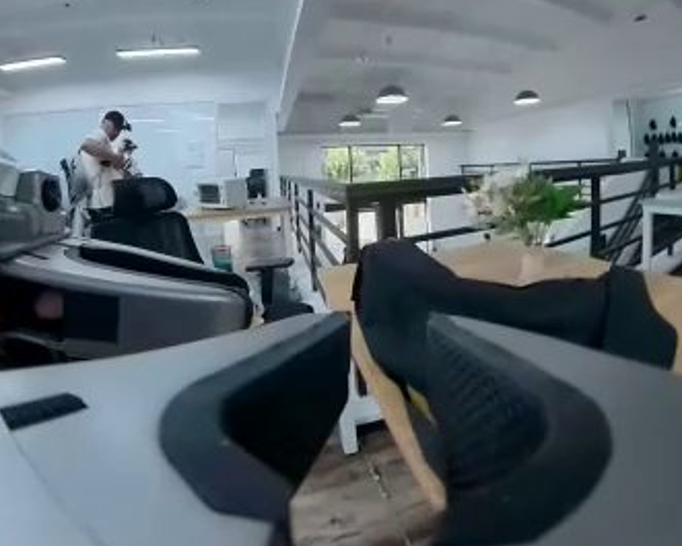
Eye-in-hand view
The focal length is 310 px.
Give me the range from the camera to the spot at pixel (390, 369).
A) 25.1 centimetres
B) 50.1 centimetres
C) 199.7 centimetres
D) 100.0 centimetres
B
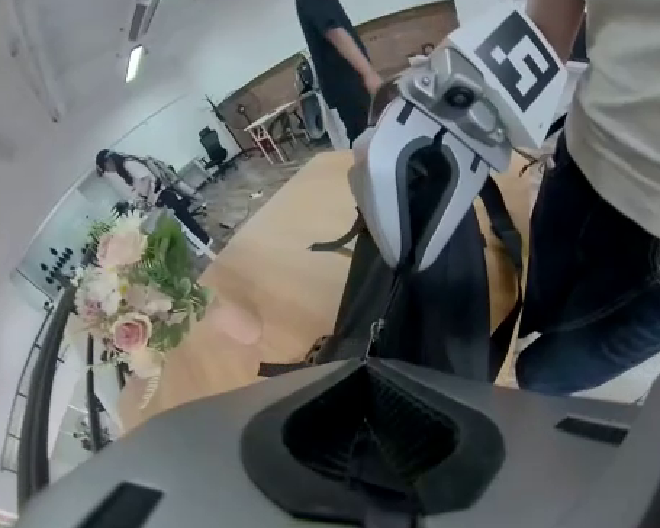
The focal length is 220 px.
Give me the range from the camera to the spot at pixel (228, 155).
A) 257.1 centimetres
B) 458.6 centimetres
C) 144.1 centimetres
B
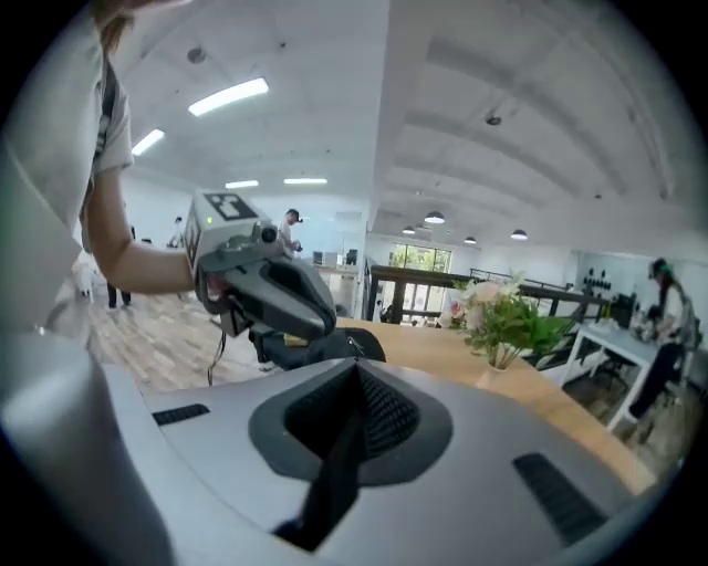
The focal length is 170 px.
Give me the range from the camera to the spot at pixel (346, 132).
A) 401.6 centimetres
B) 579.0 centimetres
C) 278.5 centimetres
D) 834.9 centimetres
C
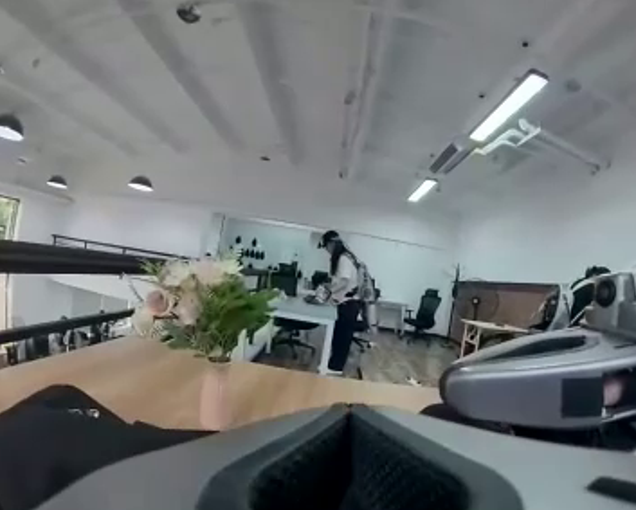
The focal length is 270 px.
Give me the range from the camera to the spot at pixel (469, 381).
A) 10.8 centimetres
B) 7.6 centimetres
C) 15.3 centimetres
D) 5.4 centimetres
A
